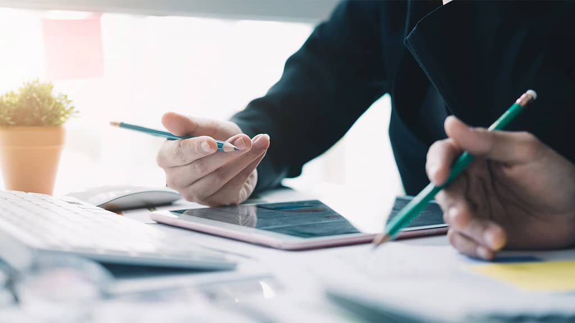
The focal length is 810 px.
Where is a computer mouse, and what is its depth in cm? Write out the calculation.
Pixel: (127, 197)
Opposite edges: (68, 195), (181, 197)
Size in pixels = √((181 - 68)² + (197 - 195)²) = 113 px
Physical size ≈ 11.1 cm
Depth = focal length · physical size / size in pixels = 810 · 11.1 / 113 = 79.6 cm
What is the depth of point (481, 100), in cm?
73.9
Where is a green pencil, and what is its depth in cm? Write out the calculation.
Pixel: (453, 175)
Opposite edges: (374, 247), (533, 91)
Size in pixels = √((533 - 374)² + (247 - 91)²) = 223 px
Physical size ≈ 14.9 cm
Depth = focal length · physical size / size in pixels = 810 · 14.9 / 223 = 54.1 cm
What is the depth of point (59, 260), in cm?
49.1
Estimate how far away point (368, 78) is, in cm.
106.9
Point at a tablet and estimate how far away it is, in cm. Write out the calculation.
Pixel: (292, 222)
Opposite edges: (150, 215), (447, 227)
Size in pixels = √((447 - 150)² + (227 - 215)²) = 297 px
Physical size ≈ 23.8 cm
Depth = focal length · physical size / size in pixels = 810 · 23.8 / 297 = 64.9 cm
